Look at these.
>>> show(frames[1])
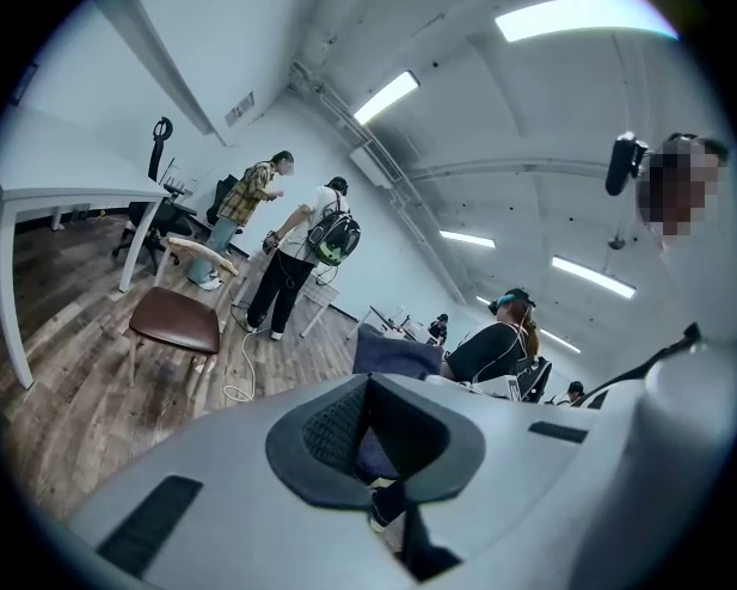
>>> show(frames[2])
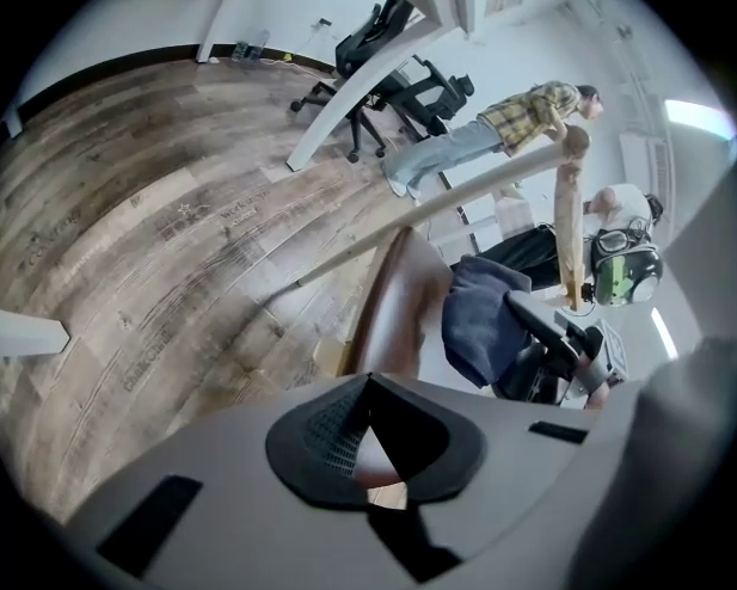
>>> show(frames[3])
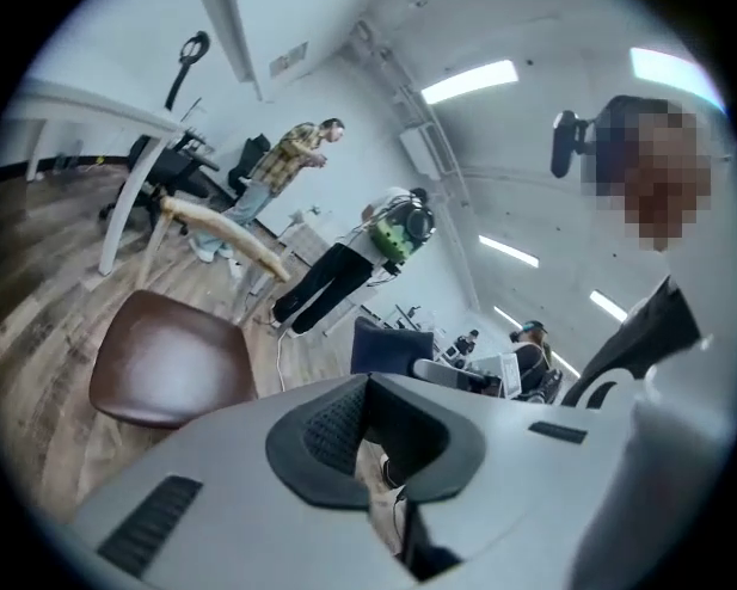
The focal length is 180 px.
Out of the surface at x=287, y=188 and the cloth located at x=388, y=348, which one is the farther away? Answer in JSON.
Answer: {"answer": "surface at x=287, y=188"}
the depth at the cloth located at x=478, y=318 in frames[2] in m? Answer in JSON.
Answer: {"answer_m": 0.18}
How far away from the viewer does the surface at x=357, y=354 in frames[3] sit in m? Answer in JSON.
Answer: {"answer_m": 0.20}
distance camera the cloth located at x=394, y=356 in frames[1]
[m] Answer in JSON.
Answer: {"answer_m": 0.18}
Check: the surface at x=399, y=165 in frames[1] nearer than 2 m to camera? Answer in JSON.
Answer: {"answer": false}
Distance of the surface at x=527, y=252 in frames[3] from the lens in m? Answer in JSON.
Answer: {"answer_m": 2.24}
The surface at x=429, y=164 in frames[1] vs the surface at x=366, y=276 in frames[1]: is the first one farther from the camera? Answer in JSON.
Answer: {"answer": false}
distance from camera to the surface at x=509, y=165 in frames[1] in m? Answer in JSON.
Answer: {"answer_m": 1.69}
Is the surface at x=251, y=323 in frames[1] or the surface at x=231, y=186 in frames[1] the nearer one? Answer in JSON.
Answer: {"answer": "surface at x=251, y=323 in frames[1]"}
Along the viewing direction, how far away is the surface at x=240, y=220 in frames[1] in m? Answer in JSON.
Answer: {"answer_m": 1.49}
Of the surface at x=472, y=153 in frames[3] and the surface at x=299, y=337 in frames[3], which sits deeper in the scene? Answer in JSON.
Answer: {"answer": "surface at x=472, y=153 in frames[3]"}
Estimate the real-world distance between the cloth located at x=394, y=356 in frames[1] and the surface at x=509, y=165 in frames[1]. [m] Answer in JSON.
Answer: {"answer_m": 2.95}
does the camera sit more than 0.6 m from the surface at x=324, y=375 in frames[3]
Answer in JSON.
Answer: {"answer": true}
